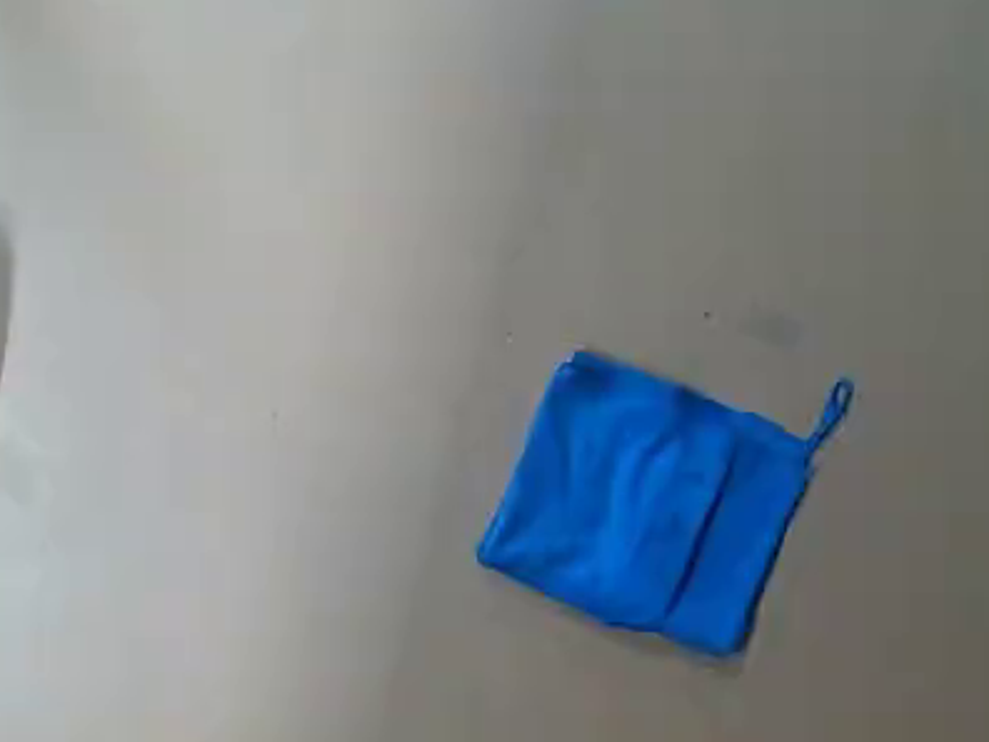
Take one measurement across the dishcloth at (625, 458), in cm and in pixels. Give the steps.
Actual size ≈ 17.1 cm
Endpoints: (533, 419), (785, 528)
Apparent size = √((785 - 533)² + (528 - 419)²) = 275 px
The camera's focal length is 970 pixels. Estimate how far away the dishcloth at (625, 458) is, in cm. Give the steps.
Distance from the camera = focal length · actual size / apparent size = 970 · 17.1 / 275 = 60.3 cm
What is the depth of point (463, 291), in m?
0.60
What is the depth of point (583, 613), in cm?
61.3
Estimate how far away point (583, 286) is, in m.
0.60
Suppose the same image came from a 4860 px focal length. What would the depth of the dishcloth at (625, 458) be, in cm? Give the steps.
Distance from the camera = focal length · actual size / apparent size = 4860 · 17.1 / 275 = 302.2 cm
